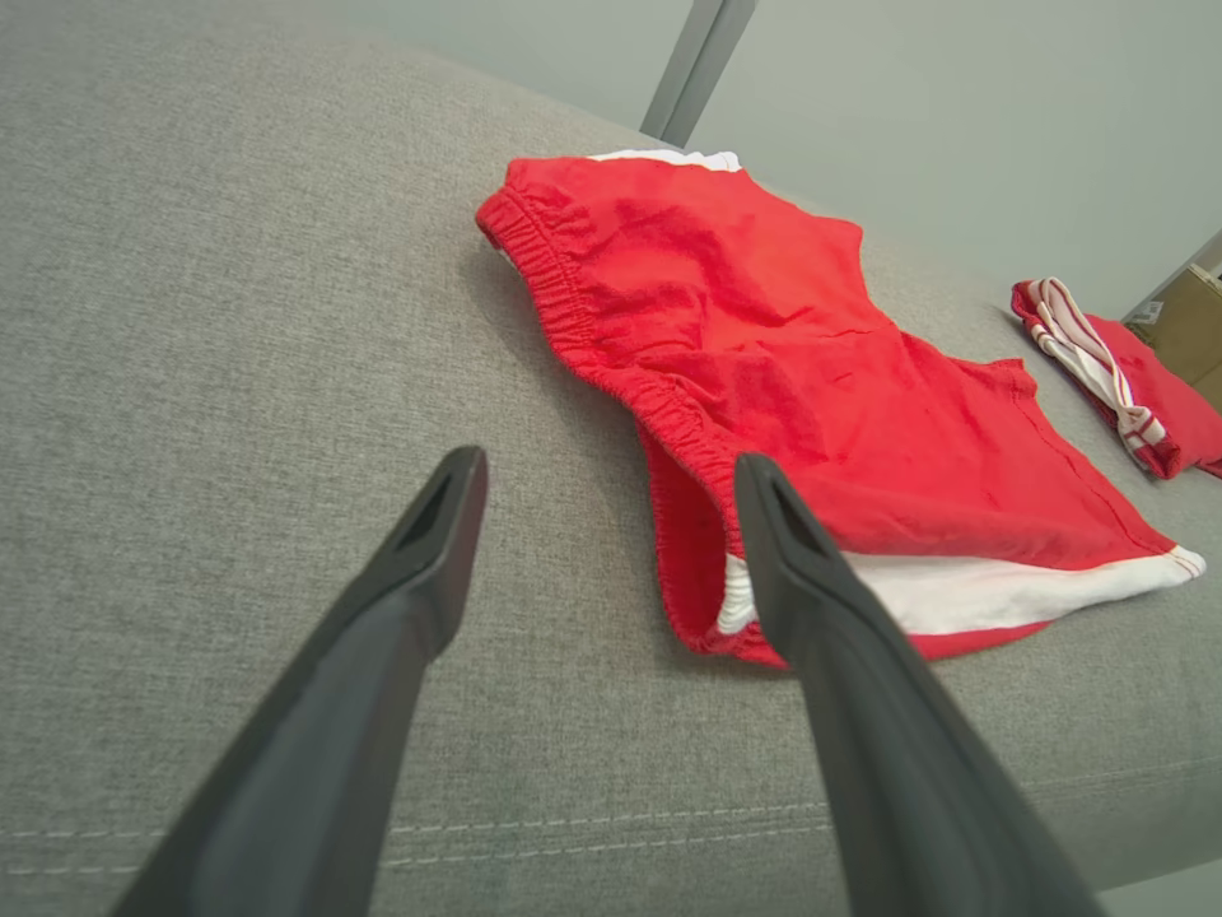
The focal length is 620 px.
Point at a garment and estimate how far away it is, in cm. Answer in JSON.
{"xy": [962, 482], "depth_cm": 26.2}
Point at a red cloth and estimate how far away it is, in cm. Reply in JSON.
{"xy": [1171, 428], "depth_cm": 37.7}
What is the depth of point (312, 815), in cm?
5.8
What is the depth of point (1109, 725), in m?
0.24
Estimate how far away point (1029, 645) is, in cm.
24.3
